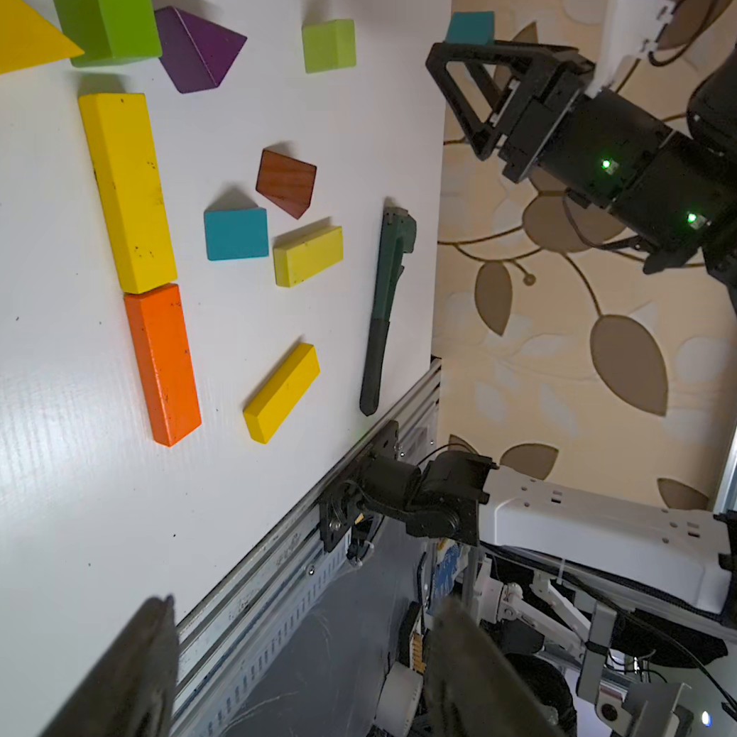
Compute the depth of the green cube at <104, 4> in camera coordinates. Reply in plain English.

Around 7.9 inches.

Does the robot need to move its hand up or down, as its camera sees things, to point at the green cube at <104, 4>? Reply in plain English.

It has to go up to point at the green cube at <104, 4>.

Determine the left-right offset of the green cube at <104, 4> from the fingertips. Reply in plain English.

For the green cube at <104, 4>: 3.3 inches to the left.

